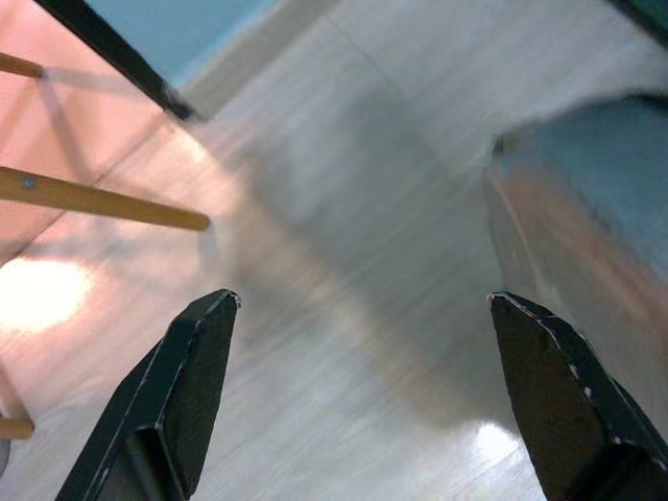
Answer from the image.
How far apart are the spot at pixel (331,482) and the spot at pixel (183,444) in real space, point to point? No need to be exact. around 48 cm
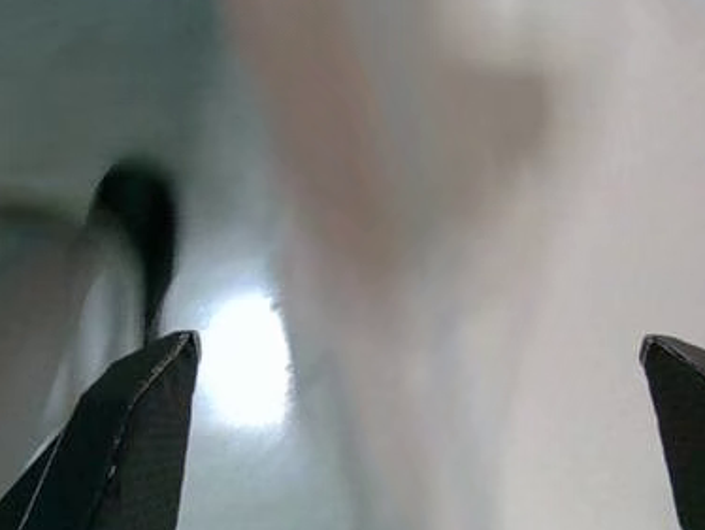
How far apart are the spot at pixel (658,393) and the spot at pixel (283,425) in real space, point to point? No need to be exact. around 58 cm
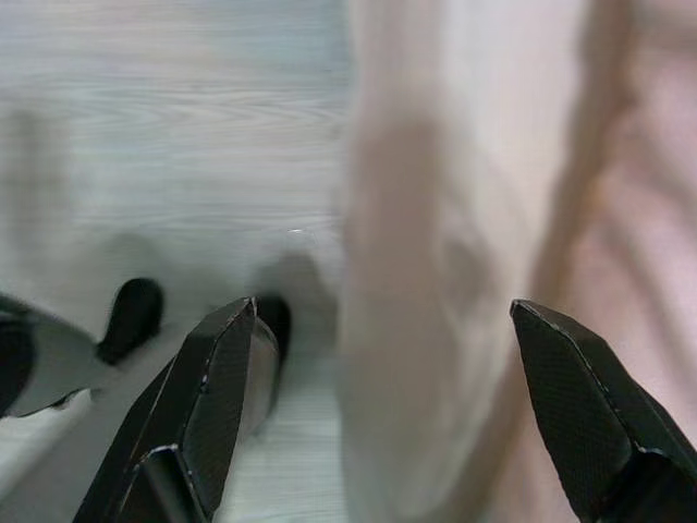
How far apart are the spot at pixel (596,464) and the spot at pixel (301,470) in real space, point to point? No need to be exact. around 65 cm
